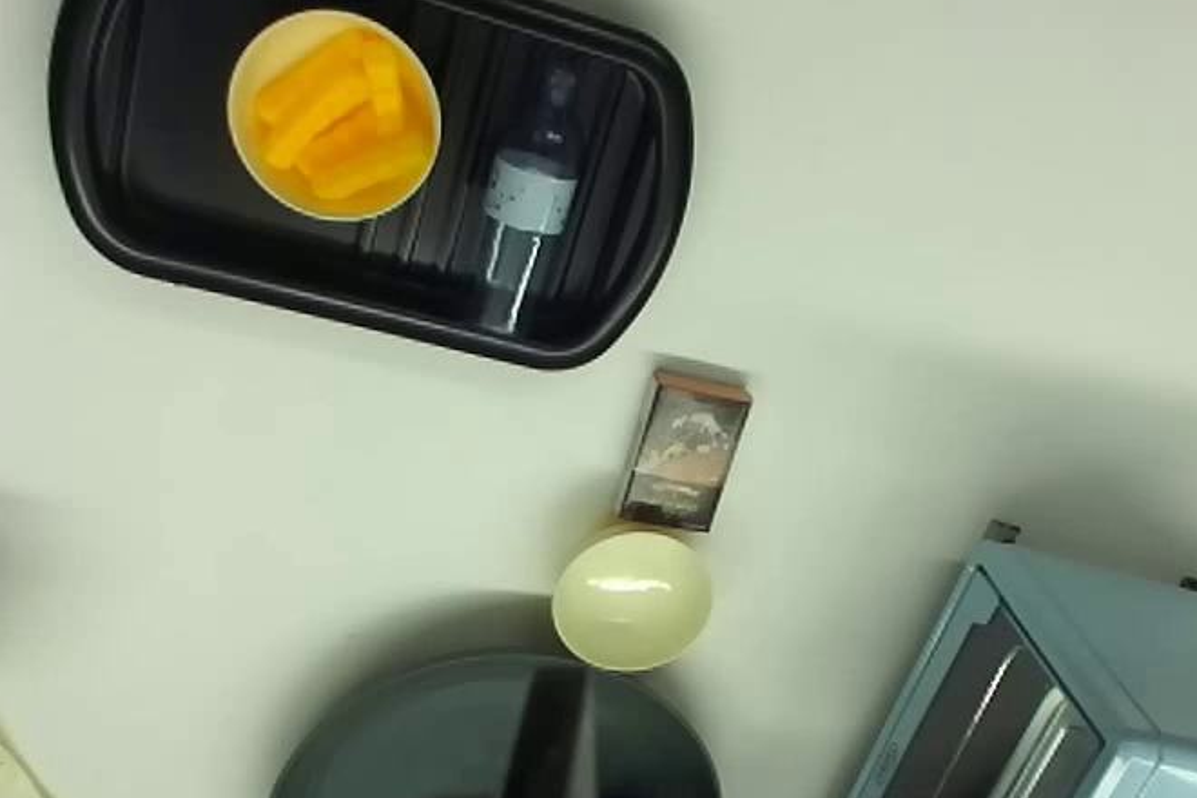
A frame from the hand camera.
**Before the grasp: does the small box at pixel (688, 452) fit within a 4 inches grip aperture? Write 1 for yes and 0 for no.**
1

**How long is the small box at pixel (688, 452) from one end to the other?**
3.4 inches

**The black tray at pixel (145, 104) vs the cream bowl at pixel (632, 601), which is nearer the lens?**
the black tray

**From where this photo was taken, how far away is the white bowl at pixel (283, 44)?**
20.9 inches

**Camera distance of the small box at pixel (688, 452)?**
25.9 inches

